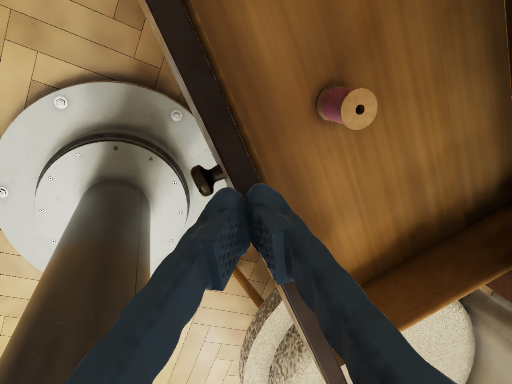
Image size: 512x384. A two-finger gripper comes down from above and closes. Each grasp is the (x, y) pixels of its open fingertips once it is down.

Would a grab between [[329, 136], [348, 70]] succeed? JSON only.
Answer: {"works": true}

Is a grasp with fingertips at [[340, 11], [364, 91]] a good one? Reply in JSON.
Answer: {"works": false, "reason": "finger_hits_object"}

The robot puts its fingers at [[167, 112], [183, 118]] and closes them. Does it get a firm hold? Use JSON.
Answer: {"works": false, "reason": "slips"}

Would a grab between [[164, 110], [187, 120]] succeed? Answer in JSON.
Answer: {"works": false, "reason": "slips"}

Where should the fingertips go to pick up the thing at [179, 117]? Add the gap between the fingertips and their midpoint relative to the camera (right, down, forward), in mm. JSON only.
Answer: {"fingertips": [[175, 126], [178, 105]], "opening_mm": 50, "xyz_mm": [-186, -180, 843]}

